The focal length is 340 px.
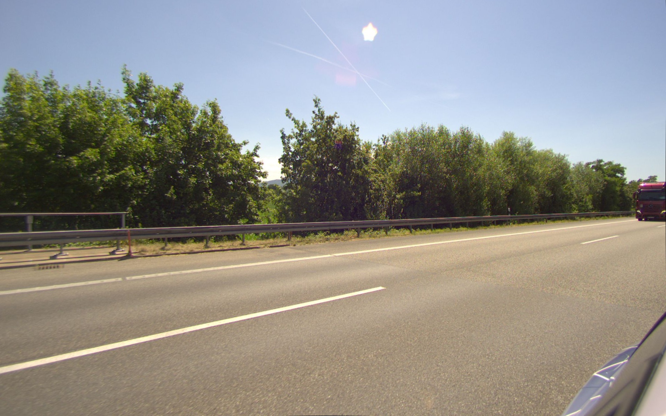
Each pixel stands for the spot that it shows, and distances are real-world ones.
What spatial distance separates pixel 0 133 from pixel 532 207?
40.5m

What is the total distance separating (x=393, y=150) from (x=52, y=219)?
2416 cm

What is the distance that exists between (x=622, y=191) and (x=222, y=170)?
65244 millimetres

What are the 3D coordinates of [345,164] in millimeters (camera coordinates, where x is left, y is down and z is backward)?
(-1034, -2372, -21462)

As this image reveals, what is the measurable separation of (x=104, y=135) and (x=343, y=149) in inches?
489

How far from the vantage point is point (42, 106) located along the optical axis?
11984 millimetres

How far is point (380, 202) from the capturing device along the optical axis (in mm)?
22641

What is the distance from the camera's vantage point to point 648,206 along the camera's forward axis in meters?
35.5

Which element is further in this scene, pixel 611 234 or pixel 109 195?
pixel 611 234

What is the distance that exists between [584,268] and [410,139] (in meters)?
18.1

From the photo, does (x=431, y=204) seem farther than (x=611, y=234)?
Yes

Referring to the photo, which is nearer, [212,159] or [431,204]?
[212,159]

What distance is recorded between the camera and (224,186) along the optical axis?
17.6 m

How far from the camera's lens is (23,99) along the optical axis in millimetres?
12436

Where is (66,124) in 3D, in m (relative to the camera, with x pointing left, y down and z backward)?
(9.90, -2.90, -13.00)

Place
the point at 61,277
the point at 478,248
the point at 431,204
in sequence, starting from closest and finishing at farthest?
1. the point at 61,277
2. the point at 478,248
3. the point at 431,204

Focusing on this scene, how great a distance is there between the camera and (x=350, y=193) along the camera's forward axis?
21.6m

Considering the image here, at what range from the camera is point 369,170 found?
20.9 meters

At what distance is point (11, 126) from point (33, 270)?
7.71m

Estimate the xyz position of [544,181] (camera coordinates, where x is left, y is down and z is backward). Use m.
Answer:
(-22.97, -2.27, -36.68)

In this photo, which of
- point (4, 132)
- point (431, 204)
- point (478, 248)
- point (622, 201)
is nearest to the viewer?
point (478, 248)

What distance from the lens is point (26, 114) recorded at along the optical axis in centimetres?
1124

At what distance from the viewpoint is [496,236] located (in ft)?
53.5
